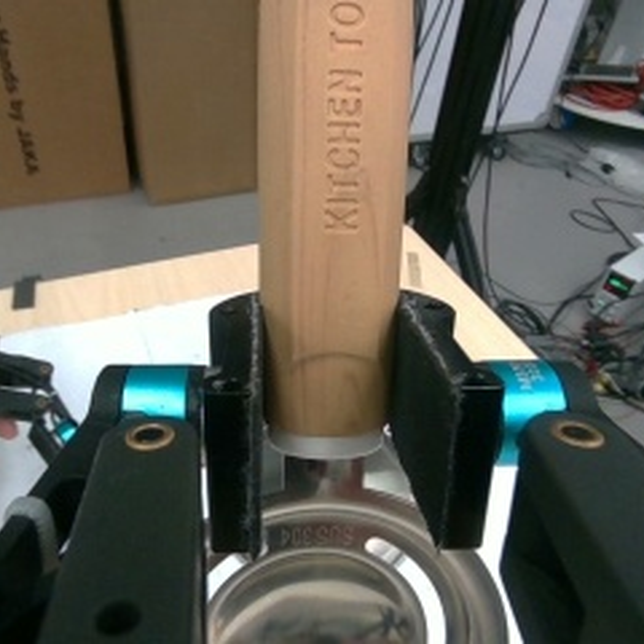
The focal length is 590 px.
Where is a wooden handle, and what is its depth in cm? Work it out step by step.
Location: (334, 44)
Edge pixels: (264, 226), (401, 230)
Size in pixels = √((401 - 264)² + (230 - 226)²) = 137 px
Real size ≈ 2.2 cm
Depth = focal length · real size / size in pixels = 590 · 2.2 / 137 = 9.5 cm
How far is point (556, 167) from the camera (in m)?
2.261
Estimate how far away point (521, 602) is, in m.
0.071
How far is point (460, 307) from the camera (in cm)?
59.3
